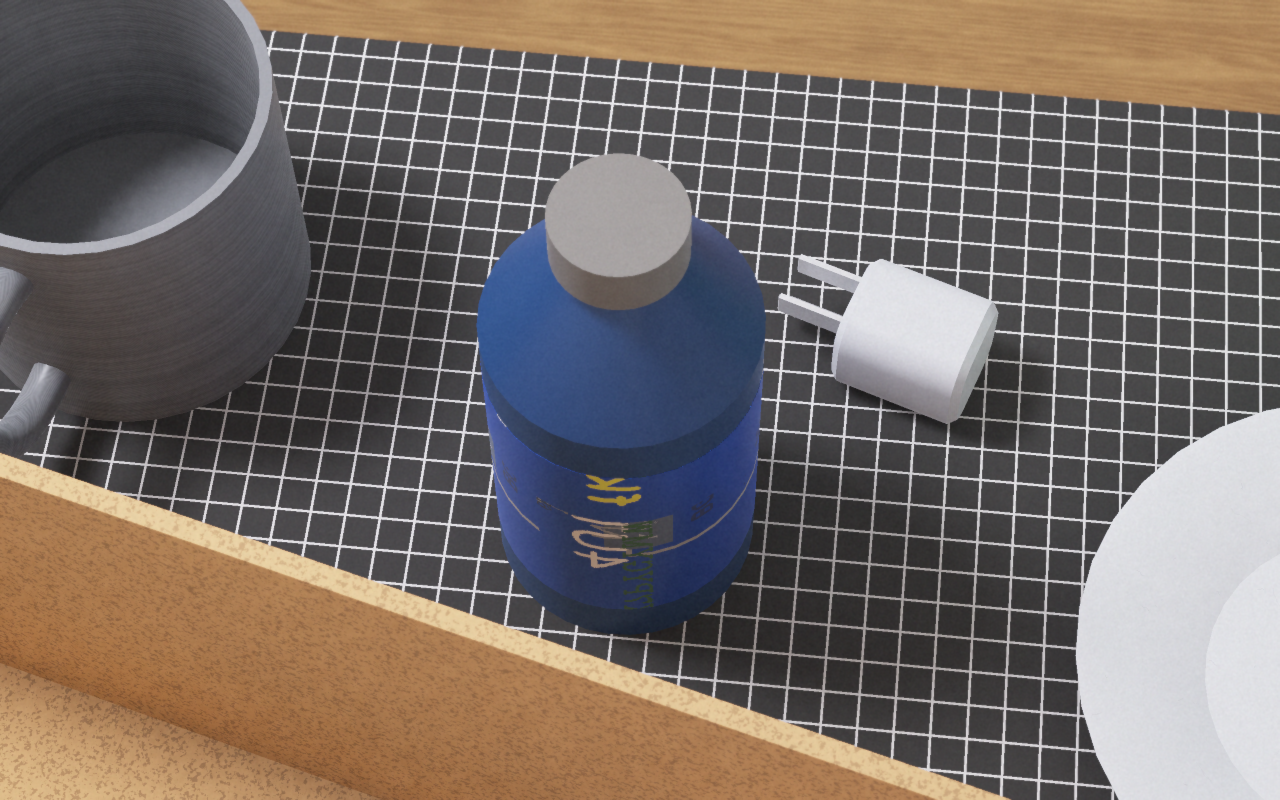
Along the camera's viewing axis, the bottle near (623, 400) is 56.7 cm out.
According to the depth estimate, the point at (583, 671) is 52.3 cm from the camera.
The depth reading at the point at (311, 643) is 56.2 cm.
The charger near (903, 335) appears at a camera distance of 66.5 cm.
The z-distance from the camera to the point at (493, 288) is 58.7 cm.
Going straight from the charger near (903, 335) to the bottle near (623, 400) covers 12.0 cm.
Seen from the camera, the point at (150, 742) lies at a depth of 64.2 cm.
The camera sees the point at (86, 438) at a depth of 68.5 cm.
